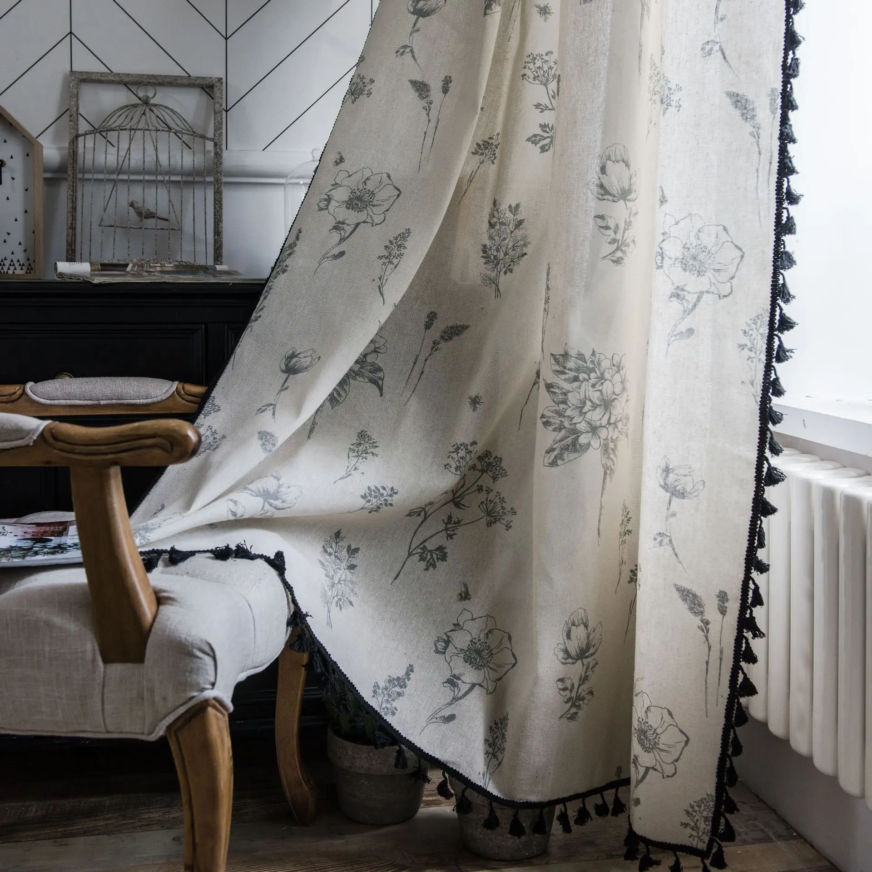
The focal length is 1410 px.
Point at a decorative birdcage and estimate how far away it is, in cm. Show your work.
Pixel: (145, 177)
Edges: (143, 76), (146, 266)
Size in the image = sqrt((146 - 143)^2 + (266 - 76)^2) = 190 px
Physical size: about 40.6 cm
Distance from the camera = focal length * physical size / size in the image = 1410 * 40.6 / 190 = 301.3 cm
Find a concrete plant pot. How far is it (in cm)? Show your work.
Pixel: (501, 834)
Edges: (458, 815), (547, 845)
Size in the image = sqrt((547 - 458)^2 + (845 - 815)^2) = 94 px
Physical size: about 15.8 cm
Distance from the camera = focal length * physical size / size in the image = 1410 * 15.8 / 94 = 237.0 cm
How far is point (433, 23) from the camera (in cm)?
240.0
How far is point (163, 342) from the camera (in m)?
2.615
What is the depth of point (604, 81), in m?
2.203
